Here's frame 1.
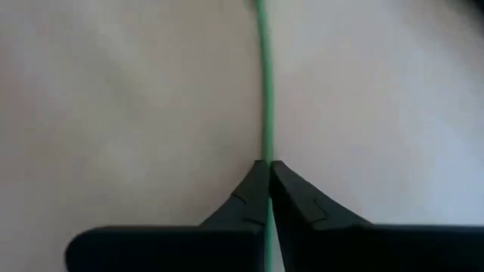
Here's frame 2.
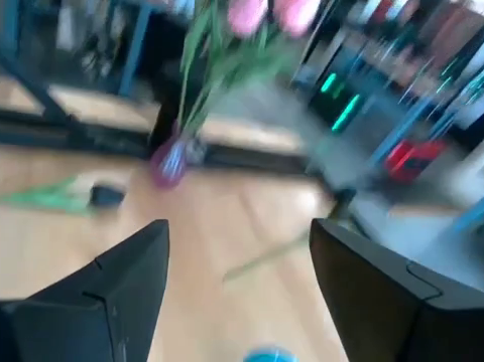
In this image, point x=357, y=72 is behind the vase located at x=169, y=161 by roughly 3136 mm.
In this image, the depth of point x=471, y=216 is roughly 2920 mm.
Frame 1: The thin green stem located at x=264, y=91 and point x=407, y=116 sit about 66 mm from each other.
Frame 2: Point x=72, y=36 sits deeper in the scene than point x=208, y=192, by 1837 mm.
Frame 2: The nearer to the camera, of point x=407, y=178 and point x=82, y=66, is point x=82, y=66.
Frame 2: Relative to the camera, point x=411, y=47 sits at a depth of 3422 mm.
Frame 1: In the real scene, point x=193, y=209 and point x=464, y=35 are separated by 150 mm, point to point.
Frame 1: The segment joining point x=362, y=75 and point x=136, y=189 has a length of 112 mm.
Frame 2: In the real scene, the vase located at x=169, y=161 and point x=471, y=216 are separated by 3170 mm, point to point.
